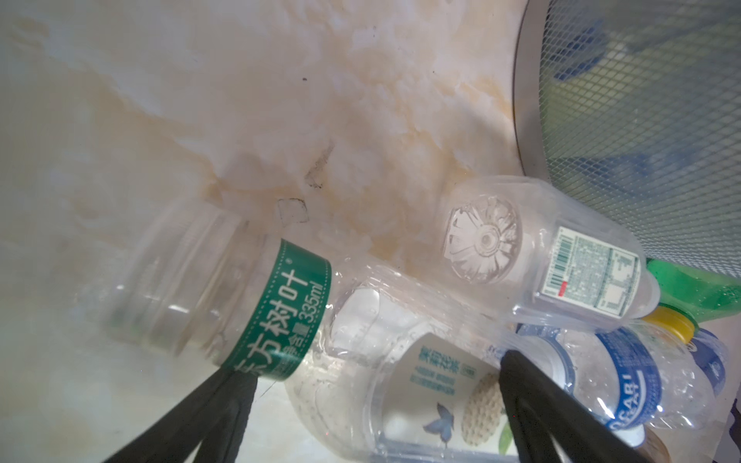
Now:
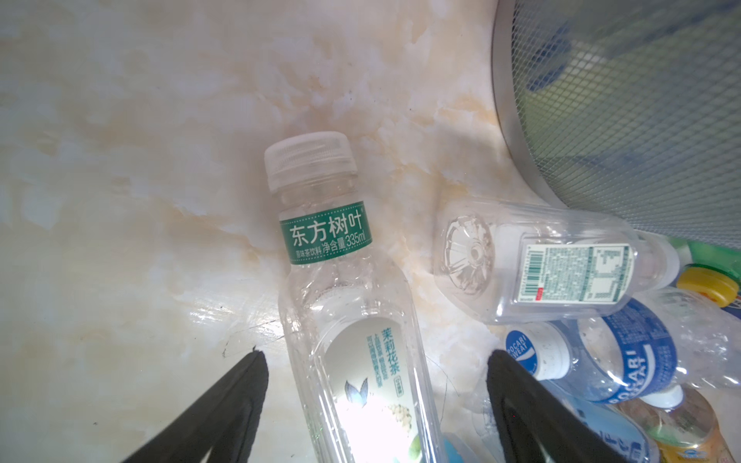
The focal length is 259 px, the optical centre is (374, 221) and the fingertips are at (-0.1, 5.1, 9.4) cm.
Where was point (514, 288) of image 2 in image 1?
[540, 277]
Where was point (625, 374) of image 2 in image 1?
[621, 400]
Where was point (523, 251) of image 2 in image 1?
[555, 233]
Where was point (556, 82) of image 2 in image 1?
[589, 72]
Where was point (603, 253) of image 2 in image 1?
[619, 258]
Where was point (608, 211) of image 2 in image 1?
[617, 222]
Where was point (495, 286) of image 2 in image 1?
[517, 274]
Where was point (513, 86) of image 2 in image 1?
[539, 76]
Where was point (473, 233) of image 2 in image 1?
[487, 217]
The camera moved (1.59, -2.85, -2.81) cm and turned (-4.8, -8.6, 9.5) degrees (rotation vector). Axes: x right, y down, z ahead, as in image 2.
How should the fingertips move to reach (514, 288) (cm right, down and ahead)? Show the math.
Same point in image 1: (540, 277)
Lens distortion: small
With the camera's turn undone = (540, 277) rotated by (4.8, 8.6, -9.5) degrees = (605, 226)
Disparity in x = 605 − 514 = 91 px
Pixels from centre = 605 − 374 = 231 px
Depth = (focal length × move right − pixels from centre × move ahead) / disparity = (259 × 1.59 − 231 × (-2.81)) / 91 = (411.81 − (-649.11)) / 91 = 1060.92 / 91 = 11.7 cm
Right of the camera ≈ 6.4 cm
Down from the camera ≈ 2.8 cm
Offset = (right, down, depth) − fingertips = (6.4, 2.8, 11.7) − (-0.1, 5.1, 9.4) = (6.5, -2.3, 2.3) cm
Is that point where the fingertips would close? no
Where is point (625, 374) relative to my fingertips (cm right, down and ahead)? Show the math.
Same point in image 1: (621, 400)
Lens distortion: small
With the camera's turn undone = (621, 400) rotated by (4.8, 8.6, -9.5) degrees = (722, 348)
Disparity in x = 722 − 625 = 97 px
Pixels from centre = 722 − 374 = 348 px
Depth = (focal length × move right − pixels from centre × move ahead) / disparity = (259 × 1.59 − 348 × (-2.81)) / 97 = (411.81 − (-977.88)) / 97 = 1389.69 / 97 = 14.3 cm
Right of the camera ≈ 13.9 cm
Down from the camera ≈ 8.0 cm
Offset = (right, down, depth) − fingertips = (13.9, 8.0, 14.3) − (-0.1, 5.1, 9.4) = (14.0, 2.9, 4.9) cm
Is that point where the fingertips would close? no
